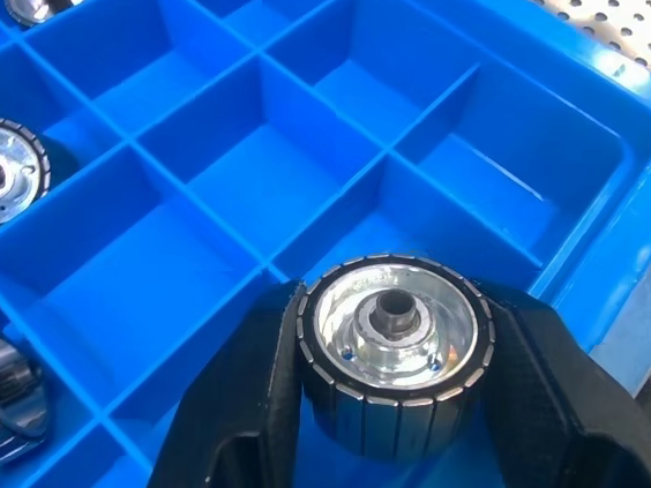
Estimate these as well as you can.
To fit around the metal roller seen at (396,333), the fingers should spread 3.4 centimetres.
